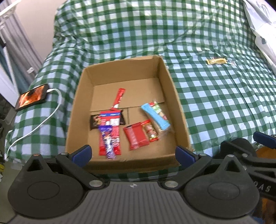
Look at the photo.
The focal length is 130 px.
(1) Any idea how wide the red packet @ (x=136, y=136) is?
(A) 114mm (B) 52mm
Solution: B
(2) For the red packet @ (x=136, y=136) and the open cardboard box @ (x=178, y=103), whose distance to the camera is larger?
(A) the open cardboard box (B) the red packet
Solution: B
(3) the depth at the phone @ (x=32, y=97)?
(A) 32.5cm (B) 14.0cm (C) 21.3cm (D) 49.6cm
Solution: A
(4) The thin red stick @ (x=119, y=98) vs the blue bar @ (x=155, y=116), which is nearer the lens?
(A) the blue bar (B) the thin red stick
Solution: A
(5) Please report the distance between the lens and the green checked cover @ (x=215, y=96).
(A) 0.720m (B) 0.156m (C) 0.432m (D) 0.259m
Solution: C
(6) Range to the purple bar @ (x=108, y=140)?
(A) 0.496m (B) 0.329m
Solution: B
